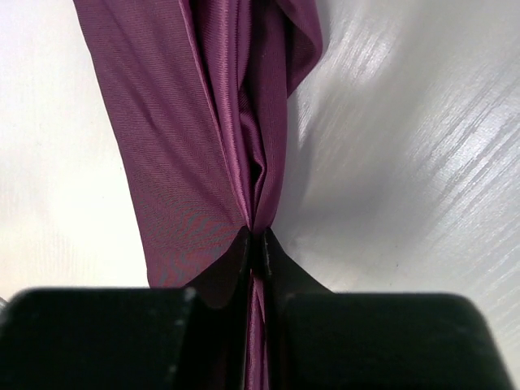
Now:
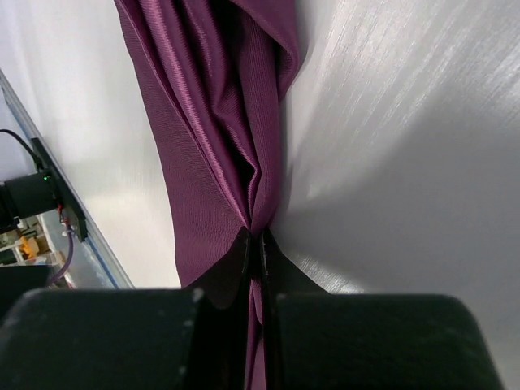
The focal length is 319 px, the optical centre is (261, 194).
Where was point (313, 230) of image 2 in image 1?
[332, 206]
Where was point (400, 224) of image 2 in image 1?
[427, 181]
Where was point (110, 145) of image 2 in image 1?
[6, 165]
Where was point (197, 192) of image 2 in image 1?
[184, 195]
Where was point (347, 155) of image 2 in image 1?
[373, 127]
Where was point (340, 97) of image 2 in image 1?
[366, 74]
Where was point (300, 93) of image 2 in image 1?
[319, 73]
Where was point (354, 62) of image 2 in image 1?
[383, 40]
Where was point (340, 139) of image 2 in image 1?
[366, 113]
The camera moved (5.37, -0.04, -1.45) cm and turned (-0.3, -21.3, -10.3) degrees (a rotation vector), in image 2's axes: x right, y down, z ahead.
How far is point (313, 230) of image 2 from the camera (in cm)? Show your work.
In image 1: (332, 206)
Lens distortion: small
With the camera's turn undone = (332, 206) rotated by (0.3, 21.3, 10.3) degrees = (470, 233)
Disparity in x = 470 − 313 = 157 px
Pixels from centre = 470 − 261 = 209 px
Depth = (focal length × move right − pixels from centre × move ahead) ÷ disparity = (319 × 5.37 − 209 × (-1.45)) ÷ 157 = (1713.03 − (-303.05)) ÷ 157 = 2016.08 ÷ 157 = 12.8 cm
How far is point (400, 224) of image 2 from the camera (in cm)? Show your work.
In image 1: (427, 181)
Lens distortion: small
With the camera's turn undone = (427, 181) rotated by (0.3, 21.3, 10.3) degrees = (624, 228)
Disparity in x = 624 − 400 = 224 px
Pixels from centre = 624 − 261 = 363 px
Depth = (focal length × move right − pixels from centre × move ahead) ÷ disparity = (319 × 5.37 − 363 × (-1.45)) ÷ 224 = (1713.03 − (-526.35)) ÷ 224 = 2239.38 ÷ 224 = 10.0 cm
